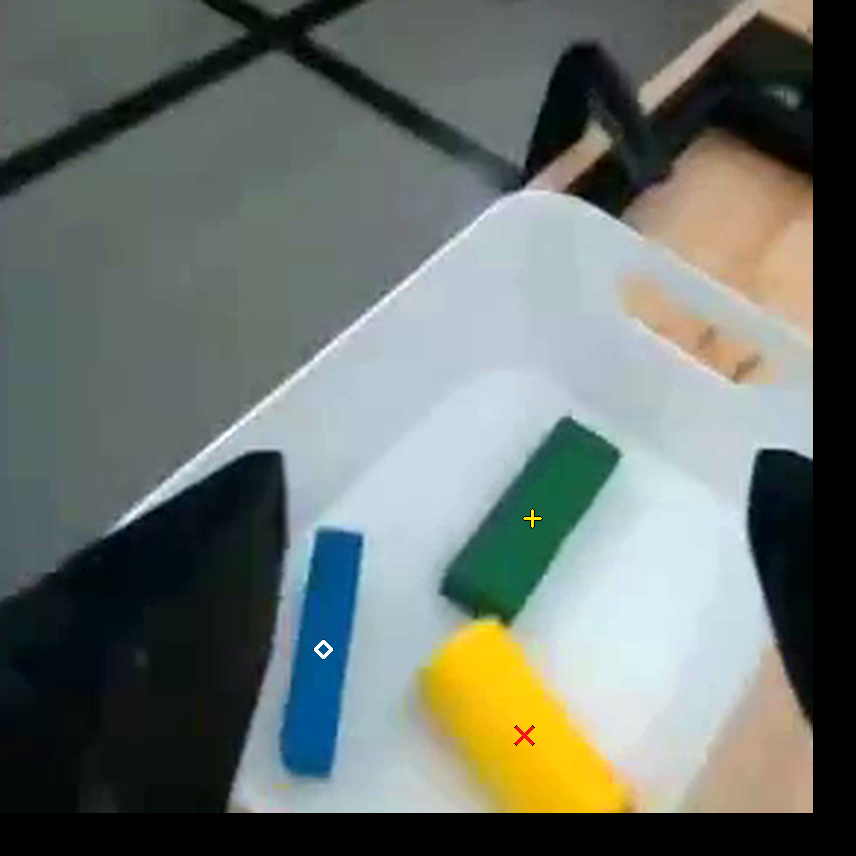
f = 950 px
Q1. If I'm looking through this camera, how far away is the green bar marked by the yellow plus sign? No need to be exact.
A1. around 31 centimeters

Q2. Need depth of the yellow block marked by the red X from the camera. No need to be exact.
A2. around 25 centimeters

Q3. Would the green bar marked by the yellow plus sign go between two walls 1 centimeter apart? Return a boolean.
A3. false

